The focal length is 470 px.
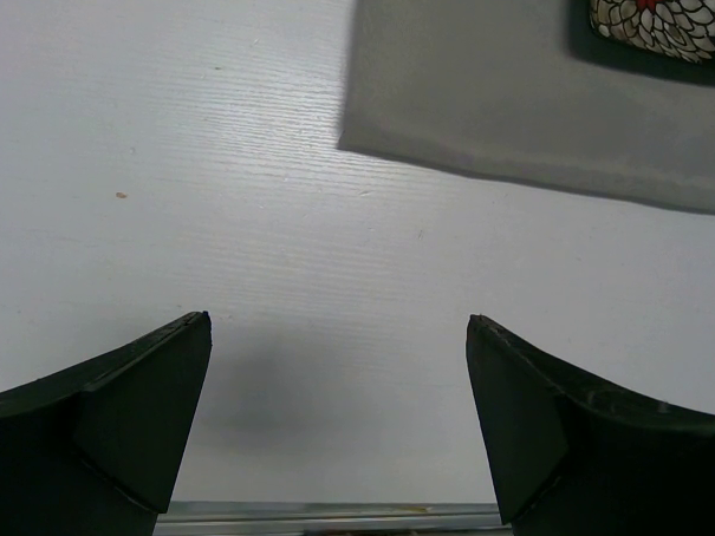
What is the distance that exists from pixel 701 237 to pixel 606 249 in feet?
0.270

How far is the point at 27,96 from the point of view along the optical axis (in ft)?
0.914

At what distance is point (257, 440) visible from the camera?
1.066ft

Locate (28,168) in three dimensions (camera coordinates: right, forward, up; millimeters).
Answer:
(-203, 283, 62)

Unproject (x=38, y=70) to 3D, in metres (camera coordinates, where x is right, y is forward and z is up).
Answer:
(-0.194, 0.278, 0.120)

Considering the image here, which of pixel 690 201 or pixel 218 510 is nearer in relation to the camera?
pixel 218 510

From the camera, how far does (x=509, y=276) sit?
1.120ft

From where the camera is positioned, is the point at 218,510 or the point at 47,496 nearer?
the point at 47,496

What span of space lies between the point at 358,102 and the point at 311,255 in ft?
0.349

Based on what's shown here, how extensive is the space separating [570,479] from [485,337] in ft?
0.175

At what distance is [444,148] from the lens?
0.316 m

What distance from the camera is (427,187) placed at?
1.064 ft

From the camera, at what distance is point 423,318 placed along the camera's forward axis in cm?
33.4

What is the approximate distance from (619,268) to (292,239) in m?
0.249

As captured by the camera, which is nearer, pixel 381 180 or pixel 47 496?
pixel 47 496

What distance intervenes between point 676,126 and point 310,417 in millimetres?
341

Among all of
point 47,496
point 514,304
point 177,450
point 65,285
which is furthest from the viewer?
point 514,304

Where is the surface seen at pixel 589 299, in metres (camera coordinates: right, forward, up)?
(0.177, 0.354, -0.024)

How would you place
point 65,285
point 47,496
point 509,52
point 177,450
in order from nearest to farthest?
point 47,496 < point 177,450 < point 65,285 < point 509,52

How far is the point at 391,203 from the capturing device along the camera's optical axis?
321 mm

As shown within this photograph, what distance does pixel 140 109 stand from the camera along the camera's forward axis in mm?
289

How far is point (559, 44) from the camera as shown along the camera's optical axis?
32.1 centimetres

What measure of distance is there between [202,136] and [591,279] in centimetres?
29.8
